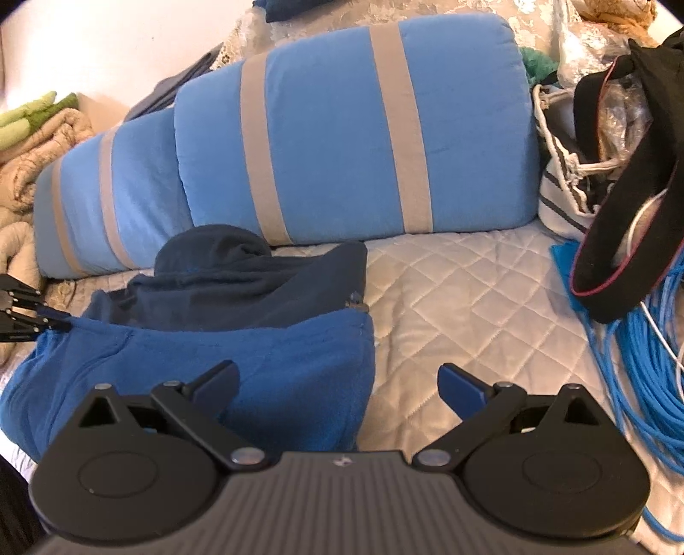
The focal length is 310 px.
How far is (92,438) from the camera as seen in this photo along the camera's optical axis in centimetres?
4.6

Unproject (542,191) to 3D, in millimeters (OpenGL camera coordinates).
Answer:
(275, 131, -355)

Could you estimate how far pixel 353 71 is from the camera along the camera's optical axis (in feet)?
1.15

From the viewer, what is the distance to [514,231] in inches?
15.31

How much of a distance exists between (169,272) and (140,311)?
78 millimetres

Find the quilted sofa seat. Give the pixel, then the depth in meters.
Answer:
[462,299], 0.324 meters

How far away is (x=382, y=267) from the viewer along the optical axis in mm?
383

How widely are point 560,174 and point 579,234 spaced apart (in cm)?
8.2

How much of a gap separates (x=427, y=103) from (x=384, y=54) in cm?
9.1

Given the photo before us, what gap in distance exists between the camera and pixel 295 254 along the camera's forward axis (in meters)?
0.48

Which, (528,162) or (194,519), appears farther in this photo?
(528,162)

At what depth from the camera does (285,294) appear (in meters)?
0.35

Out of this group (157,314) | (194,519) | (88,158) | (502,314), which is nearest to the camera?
(194,519)

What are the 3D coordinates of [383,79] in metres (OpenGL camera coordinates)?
(0.056, 0.269, -0.345)

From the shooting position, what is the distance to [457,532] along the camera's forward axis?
0.03 m

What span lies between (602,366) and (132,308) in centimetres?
61.5

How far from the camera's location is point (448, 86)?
0.33 metres

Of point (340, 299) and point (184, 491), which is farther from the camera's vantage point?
point (340, 299)
